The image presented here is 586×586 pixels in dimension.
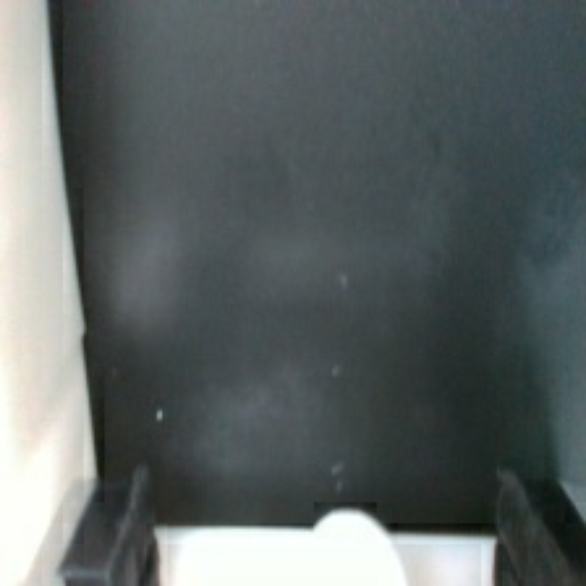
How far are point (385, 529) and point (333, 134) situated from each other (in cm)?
5.3

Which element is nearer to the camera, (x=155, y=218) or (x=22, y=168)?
(x=22, y=168)

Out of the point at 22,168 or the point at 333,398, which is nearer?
the point at 22,168

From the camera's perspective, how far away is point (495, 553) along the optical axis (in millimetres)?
92

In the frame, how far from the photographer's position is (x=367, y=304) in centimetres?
8.6

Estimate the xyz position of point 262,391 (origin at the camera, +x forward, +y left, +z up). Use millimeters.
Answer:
(91, 8, -13)

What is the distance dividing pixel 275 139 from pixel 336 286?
2.1 centimetres

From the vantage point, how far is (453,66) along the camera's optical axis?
2.90 inches

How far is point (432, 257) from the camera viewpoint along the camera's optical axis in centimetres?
8.3

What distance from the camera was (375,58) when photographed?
7.3cm

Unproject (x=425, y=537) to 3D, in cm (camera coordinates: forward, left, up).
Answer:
(9.8, -3.0, -3.3)

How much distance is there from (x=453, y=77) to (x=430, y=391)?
38 mm

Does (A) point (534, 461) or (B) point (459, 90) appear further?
(A) point (534, 461)

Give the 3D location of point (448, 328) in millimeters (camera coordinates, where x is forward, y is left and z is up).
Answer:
(87, -32, -5)

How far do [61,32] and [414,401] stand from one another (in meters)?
0.080

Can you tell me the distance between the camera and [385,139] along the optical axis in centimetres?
7.7

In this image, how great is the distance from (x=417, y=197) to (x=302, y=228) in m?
0.022

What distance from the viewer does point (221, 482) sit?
0.320ft

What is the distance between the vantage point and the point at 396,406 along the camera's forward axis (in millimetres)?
92

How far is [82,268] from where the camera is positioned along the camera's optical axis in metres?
0.084
